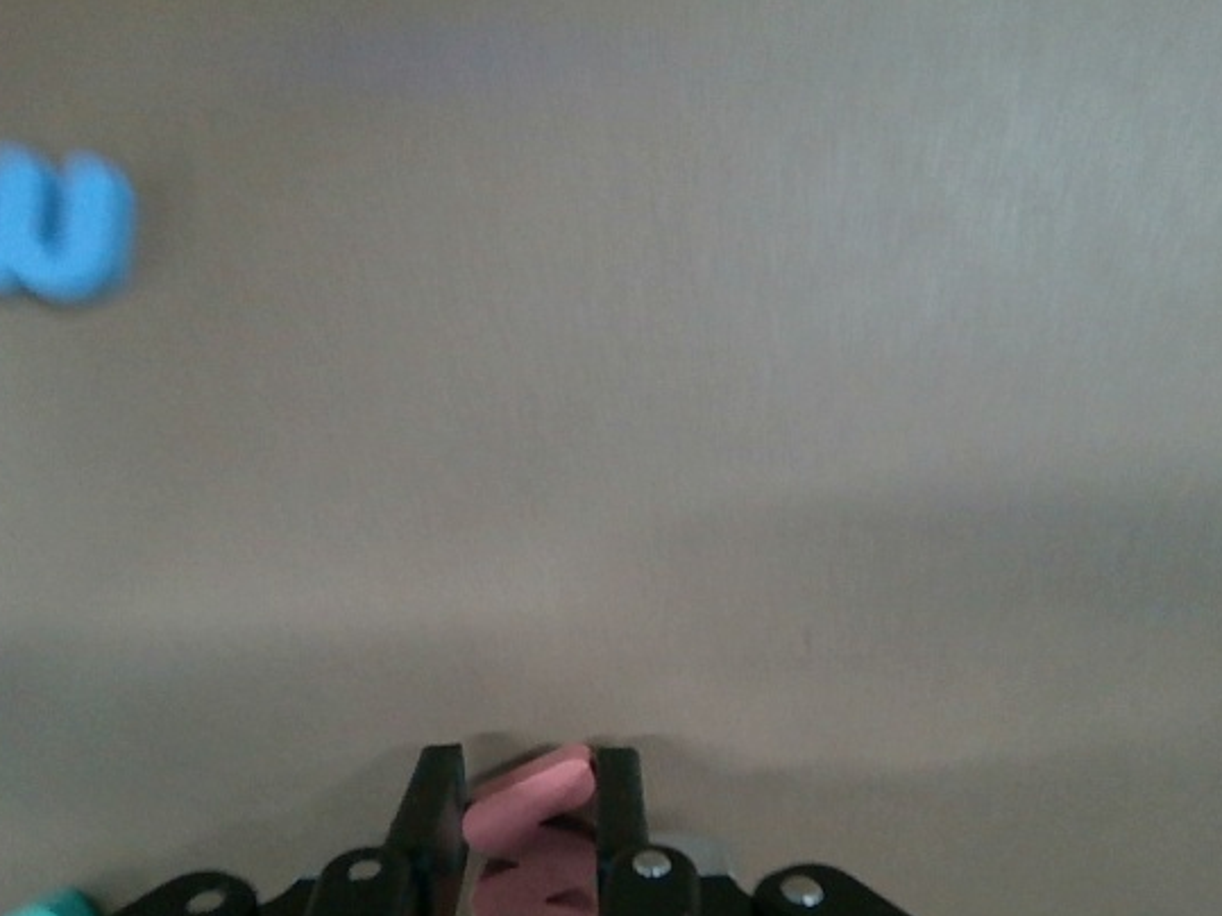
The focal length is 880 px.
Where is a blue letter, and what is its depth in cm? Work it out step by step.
Location: (19, 221)
Opposite edges: (12, 294), (28, 149)
Size in the image = √((28 - 12)² + (294 - 149)²) = 146 px
Real size ≈ 2.6 cm
Distance = focal length × real size / size in the image = 880 × 2.6 / 146 = 15.7 cm
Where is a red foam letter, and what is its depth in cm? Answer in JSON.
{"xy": [538, 824], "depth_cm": 15.4}
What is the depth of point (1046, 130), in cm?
16.2
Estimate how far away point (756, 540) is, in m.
0.164
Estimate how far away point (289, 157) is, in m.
0.165
